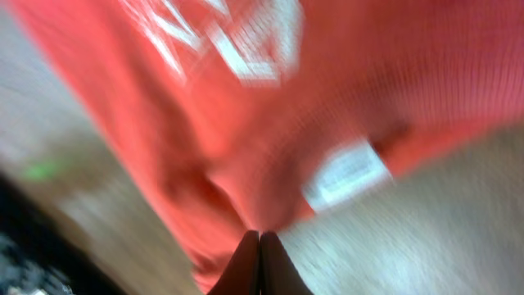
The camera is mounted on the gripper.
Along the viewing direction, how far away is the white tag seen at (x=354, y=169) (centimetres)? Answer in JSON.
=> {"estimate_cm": 12.8}
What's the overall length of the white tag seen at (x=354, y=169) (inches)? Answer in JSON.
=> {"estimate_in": 1.7}
